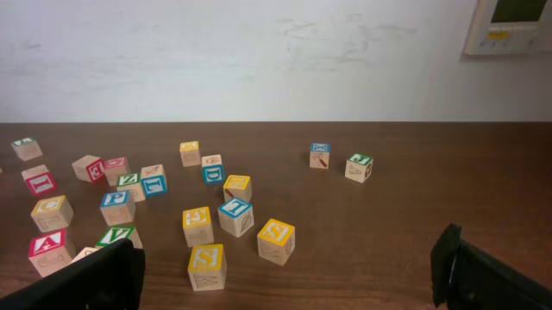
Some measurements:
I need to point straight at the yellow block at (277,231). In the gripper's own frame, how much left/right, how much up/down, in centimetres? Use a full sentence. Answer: The sideways and vertical offset from the gripper's axis to the yellow block at (277,231) is 0.3 centimeters to the right and 12.6 centimeters down.
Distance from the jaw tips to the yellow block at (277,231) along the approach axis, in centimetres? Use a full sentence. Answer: Along the gripper's pointing direction, the yellow block at (277,231) lies ahead of the fingertips by 16.3 centimeters.
